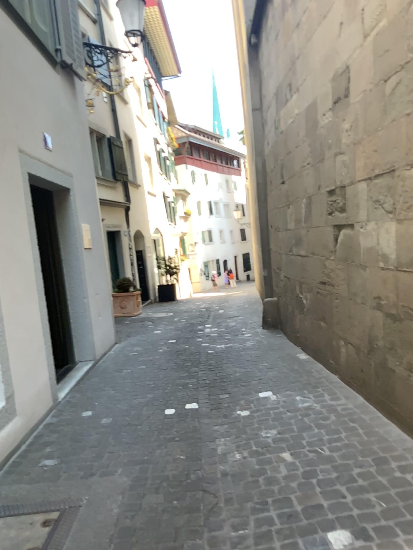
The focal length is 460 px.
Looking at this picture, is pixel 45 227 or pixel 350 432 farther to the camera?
pixel 45 227

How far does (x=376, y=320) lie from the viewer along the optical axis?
313 cm

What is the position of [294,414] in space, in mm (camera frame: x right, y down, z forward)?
(641, 1037, 3359)

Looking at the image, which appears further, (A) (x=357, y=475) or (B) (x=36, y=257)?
(B) (x=36, y=257)

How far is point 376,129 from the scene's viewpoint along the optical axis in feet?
9.65

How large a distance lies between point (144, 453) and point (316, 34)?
366 centimetres

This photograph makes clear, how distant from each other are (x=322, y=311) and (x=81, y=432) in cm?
236

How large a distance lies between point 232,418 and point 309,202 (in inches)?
87.1

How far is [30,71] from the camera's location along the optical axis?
433 cm

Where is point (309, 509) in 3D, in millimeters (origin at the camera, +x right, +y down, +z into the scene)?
(492, 1134, 2201)

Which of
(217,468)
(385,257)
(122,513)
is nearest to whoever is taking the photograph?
(122,513)

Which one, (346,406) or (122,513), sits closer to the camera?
(122,513)

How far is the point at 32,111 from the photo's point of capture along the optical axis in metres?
4.31

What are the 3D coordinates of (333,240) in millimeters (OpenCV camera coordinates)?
(1072, -279, 3896)

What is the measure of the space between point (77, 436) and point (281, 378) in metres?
1.91

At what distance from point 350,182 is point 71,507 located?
2.80 m

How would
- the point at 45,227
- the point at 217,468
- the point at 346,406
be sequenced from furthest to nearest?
1. the point at 45,227
2. the point at 346,406
3. the point at 217,468

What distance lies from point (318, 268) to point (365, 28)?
6.82 ft

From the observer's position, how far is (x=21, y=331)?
3514 mm

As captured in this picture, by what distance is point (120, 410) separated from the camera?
385cm

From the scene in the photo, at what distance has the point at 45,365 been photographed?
390 cm

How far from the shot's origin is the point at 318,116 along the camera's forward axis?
405cm

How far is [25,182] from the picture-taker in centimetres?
385
